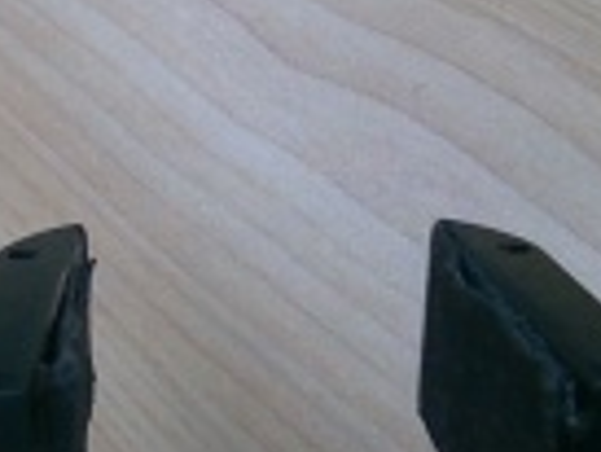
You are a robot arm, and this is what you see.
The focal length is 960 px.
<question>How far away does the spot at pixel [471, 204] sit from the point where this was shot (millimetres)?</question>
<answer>about 167 mm</answer>
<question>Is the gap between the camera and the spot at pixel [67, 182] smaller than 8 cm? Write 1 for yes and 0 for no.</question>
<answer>0</answer>
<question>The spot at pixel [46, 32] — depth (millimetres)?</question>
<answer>about 182 mm</answer>
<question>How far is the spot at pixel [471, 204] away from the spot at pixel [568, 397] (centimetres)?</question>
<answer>about 9.5 cm</answer>
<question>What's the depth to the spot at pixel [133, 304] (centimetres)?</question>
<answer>about 15.8 cm</answer>
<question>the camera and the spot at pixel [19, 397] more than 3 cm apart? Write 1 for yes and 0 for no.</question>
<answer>1</answer>
